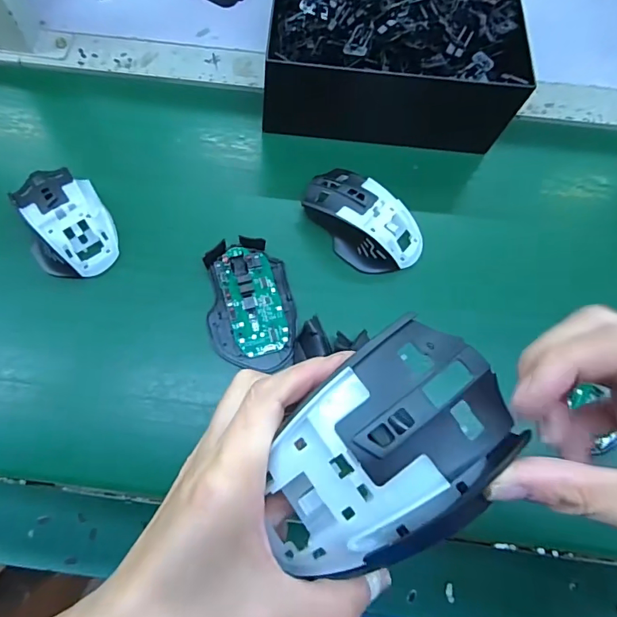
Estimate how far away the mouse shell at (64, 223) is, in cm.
39.8
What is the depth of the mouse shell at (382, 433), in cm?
17.5
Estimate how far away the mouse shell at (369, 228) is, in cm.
40.2
